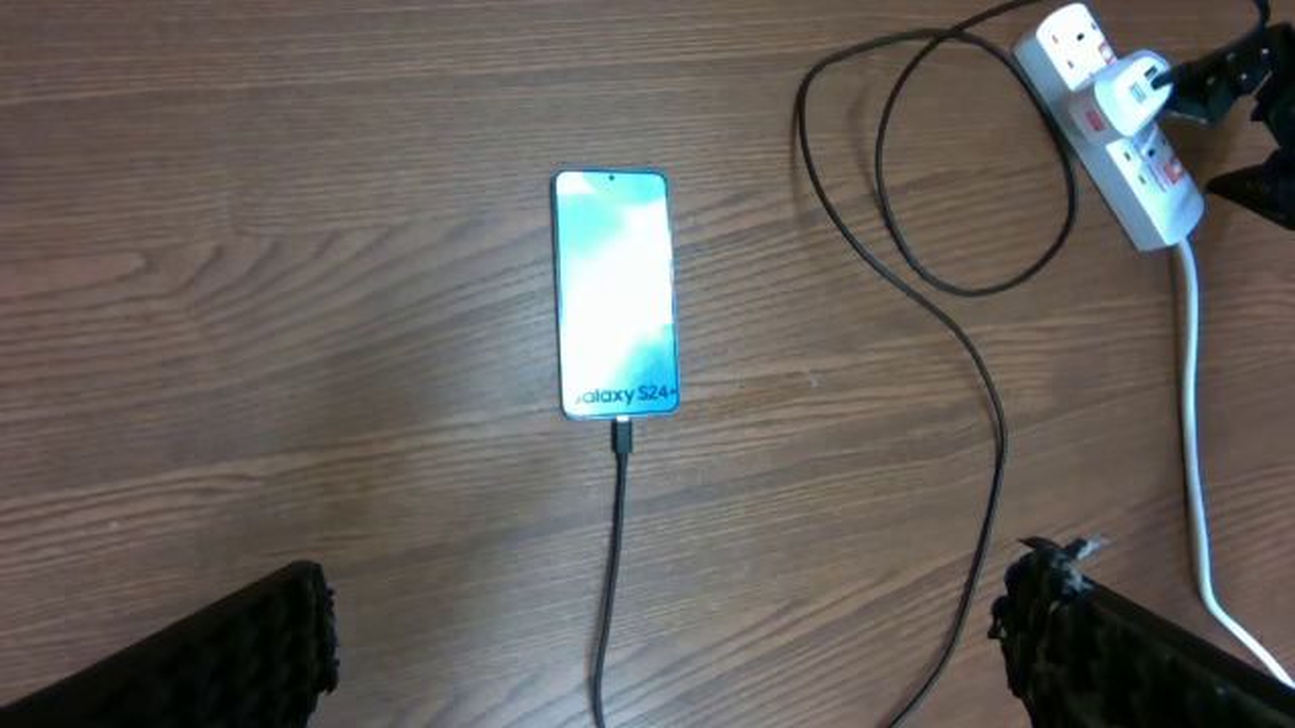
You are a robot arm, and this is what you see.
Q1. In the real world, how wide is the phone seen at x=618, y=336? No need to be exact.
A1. 0.07m.

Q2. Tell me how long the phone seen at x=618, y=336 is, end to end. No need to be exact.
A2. 0.16m.

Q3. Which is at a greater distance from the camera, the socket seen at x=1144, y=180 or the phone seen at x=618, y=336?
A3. The socket.

